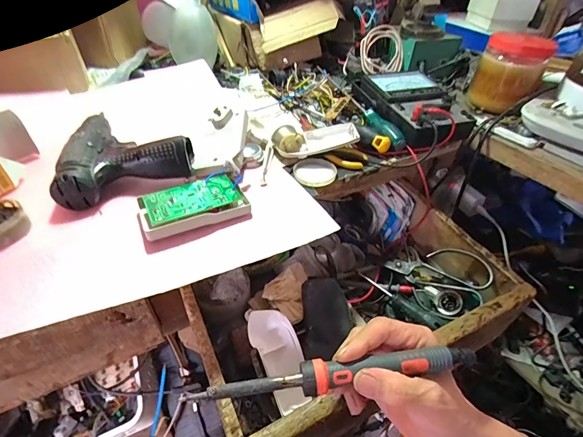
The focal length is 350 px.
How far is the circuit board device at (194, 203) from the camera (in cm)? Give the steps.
Edges: (139, 222), (242, 192)
Real size ≈ 12.0 cm
Apparent size = sqrt((242 - 139)^2 + (222 - 192)^2) = 107 px
Distance = focal length * real size / apparent size = 350 * 12.0 / 107 = 39.3 cm
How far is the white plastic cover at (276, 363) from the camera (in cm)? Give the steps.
Edges: (260, 310), (301, 406)
Real size ≈ 12.1 cm
Apparent size = sqrt((301 - 260)^2 + (406 - 310)^2) = 104 px
Distance = focal length * real size / apparent size = 350 * 12.1 / 104 = 40.7 cm
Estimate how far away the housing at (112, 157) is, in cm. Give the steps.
Edges: (49, 188), (192, 144)
Real size ≈ 19.1 cm
Apparent size = sqrt((192 - 49)^2 + (188 - 144)^2) = 150 px
Distance = focal length * real size / apparent size = 350 * 19.1 / 150 = 44.6 cm
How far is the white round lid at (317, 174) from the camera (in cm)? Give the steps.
Edges: (292, 172), (337, 172)
Real size ≈ 5.9 cm
Apparent size = 337 - 292 = 45 px
Distance = focal length * real size / apparent size = 350 * 5.9 / 45 = 45.9 cm
